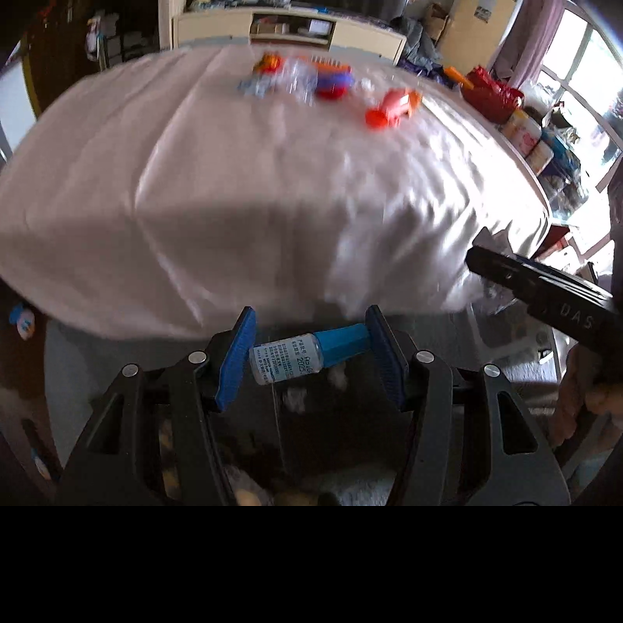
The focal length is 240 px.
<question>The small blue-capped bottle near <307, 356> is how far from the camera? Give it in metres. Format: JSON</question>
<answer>{"value_m": 0.096}</answer>
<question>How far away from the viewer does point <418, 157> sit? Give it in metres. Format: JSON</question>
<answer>{"value_m": 0.228}</answer>
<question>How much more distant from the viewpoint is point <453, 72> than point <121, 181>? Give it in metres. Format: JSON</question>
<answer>{"value_m": 0.265}</answer>
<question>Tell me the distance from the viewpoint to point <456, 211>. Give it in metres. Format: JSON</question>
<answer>{"value_m": 0.204}</answer>
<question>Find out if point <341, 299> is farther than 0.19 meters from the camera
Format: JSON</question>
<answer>{"value": true}</answer>
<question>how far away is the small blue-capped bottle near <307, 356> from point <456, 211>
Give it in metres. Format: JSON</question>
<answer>{"value_m": 0.200}</answer>
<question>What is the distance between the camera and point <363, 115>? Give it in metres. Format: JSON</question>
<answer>{"value_m": 0.255}</answer>
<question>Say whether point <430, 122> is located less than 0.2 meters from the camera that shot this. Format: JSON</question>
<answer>{"value": false}</answer>
